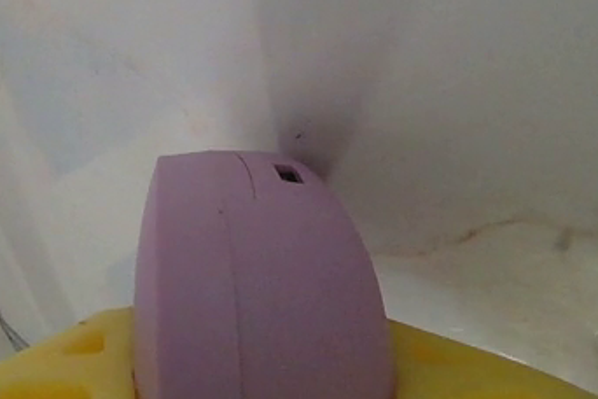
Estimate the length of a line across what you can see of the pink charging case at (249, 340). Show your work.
Physical span ≈ 2.7 cm
Edge pixels: (135, 340), (389, 340)
Apparent span = 389 - 135 = 254 px
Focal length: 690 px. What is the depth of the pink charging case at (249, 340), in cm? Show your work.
Depth = focal length * physical span / apparent span = 690 * 2.7 / 254 = 7.3 cm
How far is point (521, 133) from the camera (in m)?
0.073
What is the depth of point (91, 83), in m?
0.164
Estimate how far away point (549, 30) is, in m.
0.064
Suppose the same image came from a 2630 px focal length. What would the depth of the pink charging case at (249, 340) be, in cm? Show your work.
Depth = focal length * physical span / apparent span = 2630 * 2.7 / 254 = 28.0 cm
